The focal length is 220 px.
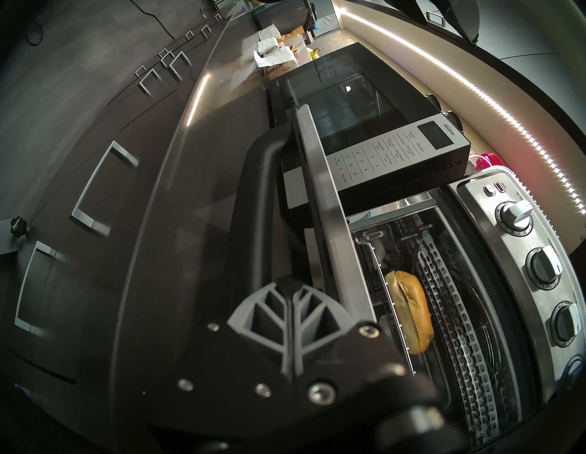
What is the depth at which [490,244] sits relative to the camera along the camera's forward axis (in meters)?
0.222

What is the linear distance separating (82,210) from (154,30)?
7.683 feet

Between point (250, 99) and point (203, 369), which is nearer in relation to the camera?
point (203, 369)

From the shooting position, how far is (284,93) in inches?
22.09

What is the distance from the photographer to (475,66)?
52.0 cm

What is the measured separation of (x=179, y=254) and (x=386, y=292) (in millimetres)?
237

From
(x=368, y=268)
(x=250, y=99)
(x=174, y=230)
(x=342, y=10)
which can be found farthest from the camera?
(x=342, y=10)

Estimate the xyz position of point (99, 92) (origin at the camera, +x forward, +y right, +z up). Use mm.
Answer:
(966, -1021, 691)

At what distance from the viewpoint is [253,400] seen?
0.048 metres

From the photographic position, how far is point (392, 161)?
317 millimetres

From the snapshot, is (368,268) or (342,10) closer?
(368,268)

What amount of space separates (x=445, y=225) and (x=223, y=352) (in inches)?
12.10

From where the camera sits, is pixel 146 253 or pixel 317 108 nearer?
pixel 146 253

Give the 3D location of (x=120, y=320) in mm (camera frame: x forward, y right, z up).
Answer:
(86, -75, -44)

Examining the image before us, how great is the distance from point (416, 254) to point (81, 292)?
40.4 cm

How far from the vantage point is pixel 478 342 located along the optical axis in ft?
0.762

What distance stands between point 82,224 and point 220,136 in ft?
0.530

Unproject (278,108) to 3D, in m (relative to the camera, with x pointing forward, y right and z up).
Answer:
(0.534, -0.028, 0.280)

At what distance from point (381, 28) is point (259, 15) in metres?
0.687

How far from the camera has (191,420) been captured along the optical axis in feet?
0.137

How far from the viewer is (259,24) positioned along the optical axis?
110.7 centimetres

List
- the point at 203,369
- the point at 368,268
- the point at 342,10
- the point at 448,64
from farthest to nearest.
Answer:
the point at 342,10
the point at 448,64
the point at 368,268
the point at 203,369

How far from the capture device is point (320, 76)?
53.0cm
